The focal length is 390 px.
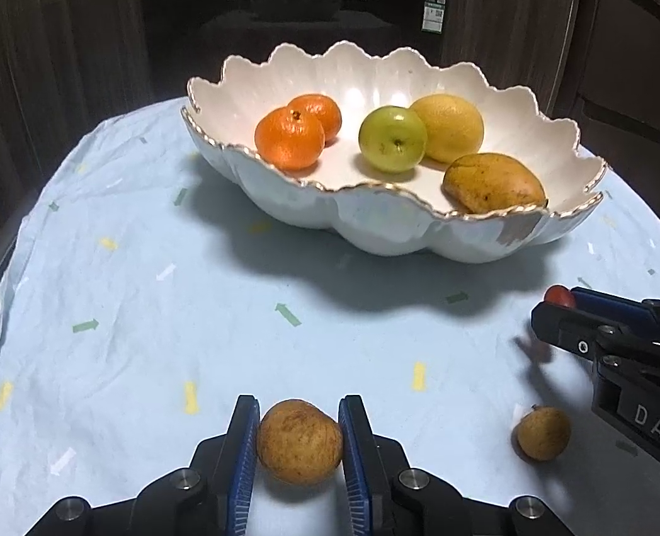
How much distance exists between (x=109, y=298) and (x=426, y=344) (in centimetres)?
16.0

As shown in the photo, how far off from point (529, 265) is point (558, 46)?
0.82 m

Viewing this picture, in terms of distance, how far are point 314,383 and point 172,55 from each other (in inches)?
29.00

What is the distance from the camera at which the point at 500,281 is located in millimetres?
211

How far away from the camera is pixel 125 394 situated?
139 mm

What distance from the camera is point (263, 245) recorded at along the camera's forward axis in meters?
0.21

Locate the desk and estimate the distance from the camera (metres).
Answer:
[152, 346], 0.159 metres

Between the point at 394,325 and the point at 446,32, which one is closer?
the point at 394,325

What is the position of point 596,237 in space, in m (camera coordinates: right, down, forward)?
(0.213, -0.030, 0.256)

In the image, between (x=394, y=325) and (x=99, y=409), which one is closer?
(x=99, y=409)

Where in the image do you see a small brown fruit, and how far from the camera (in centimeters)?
(543, 433), 12.3 centimeters

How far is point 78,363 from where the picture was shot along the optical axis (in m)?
0.15

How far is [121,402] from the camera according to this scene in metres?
0.14

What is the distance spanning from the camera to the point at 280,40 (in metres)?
0.66

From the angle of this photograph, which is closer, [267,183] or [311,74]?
[267,183]

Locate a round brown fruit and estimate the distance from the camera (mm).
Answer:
(299, 442), 96 mm

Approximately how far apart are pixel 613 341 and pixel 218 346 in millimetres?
161

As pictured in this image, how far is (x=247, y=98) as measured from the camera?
280 millimetres

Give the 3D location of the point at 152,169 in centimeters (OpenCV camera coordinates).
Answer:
(-13.3, -7.9, 26.8)

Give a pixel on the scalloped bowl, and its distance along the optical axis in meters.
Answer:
[366, 223], 0.158 meters

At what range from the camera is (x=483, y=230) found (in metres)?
0.16
